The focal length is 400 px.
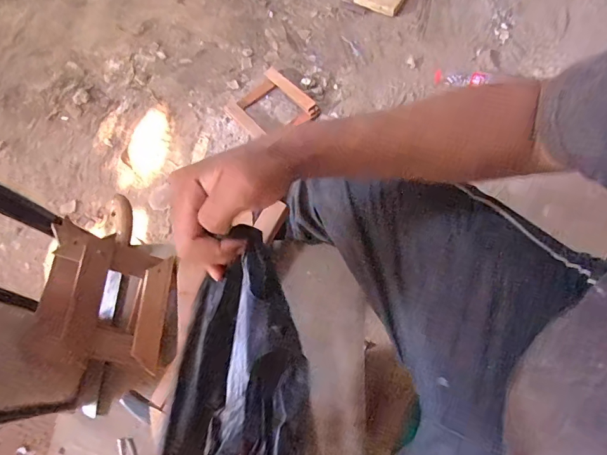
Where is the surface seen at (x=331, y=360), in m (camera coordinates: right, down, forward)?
(0.039, 0.184, 0.555)

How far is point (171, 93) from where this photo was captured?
1.302 m

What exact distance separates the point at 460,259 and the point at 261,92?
1.015m

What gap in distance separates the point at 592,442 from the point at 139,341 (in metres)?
0.501

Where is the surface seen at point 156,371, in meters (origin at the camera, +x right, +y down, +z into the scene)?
(-0.204, 0.200, 0.557)

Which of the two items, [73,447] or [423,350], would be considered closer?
[423,350]

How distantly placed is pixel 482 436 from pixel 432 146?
11.44 inches

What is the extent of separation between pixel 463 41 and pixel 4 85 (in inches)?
58.99

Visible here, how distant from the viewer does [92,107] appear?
52.98 inches

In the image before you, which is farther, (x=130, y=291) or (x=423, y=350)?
(x=130, y=291)

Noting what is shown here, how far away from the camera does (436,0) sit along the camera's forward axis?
4.490ft

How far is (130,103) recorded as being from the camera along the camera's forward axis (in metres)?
1.294

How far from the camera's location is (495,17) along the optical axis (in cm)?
132.4

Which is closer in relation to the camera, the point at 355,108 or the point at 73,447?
the point at 73,447

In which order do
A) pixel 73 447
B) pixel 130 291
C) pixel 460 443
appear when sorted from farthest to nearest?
pixel 130 291 > pixel 73 447 > pixel 460 443

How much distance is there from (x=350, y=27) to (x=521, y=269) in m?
1.193

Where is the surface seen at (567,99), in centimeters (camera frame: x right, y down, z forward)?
(21.1, -10.2, 32.0)

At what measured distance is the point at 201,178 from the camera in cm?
27.3

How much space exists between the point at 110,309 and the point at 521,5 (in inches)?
58.27

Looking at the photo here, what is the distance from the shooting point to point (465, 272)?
1.431ft

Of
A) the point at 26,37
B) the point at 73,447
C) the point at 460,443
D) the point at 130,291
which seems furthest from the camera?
the point at 26,37

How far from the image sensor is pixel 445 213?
17.48 inches

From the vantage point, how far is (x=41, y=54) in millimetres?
1358
